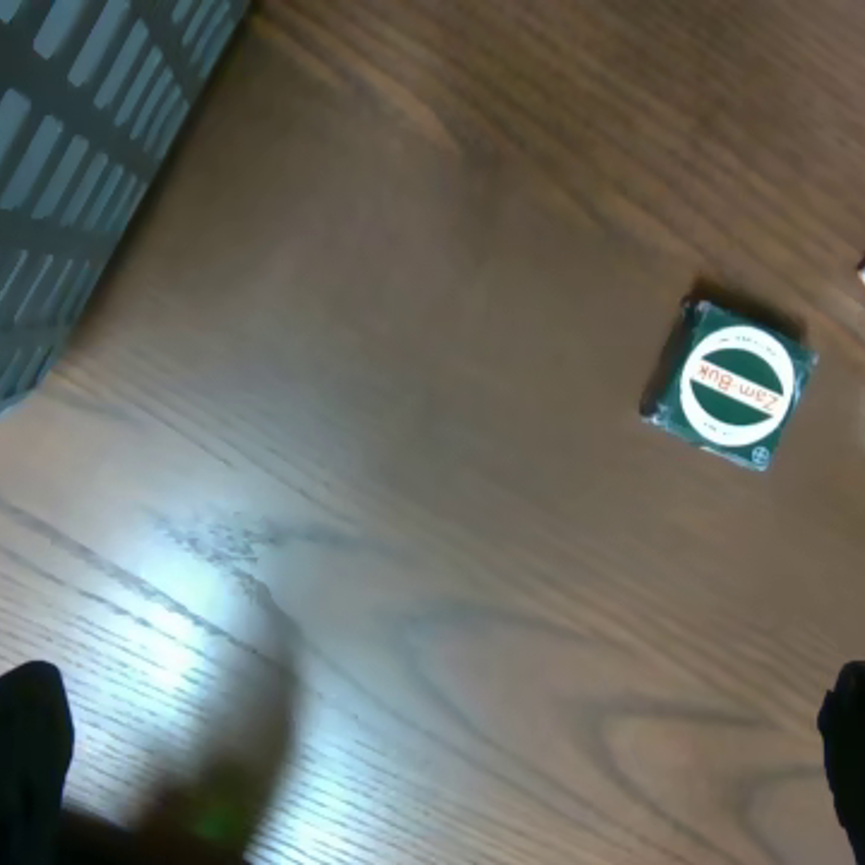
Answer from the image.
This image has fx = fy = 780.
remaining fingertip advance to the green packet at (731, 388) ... 26.5 centimeters
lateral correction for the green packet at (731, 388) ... right
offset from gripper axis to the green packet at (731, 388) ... right 13.5 centimeters; down 6.8 centimeters
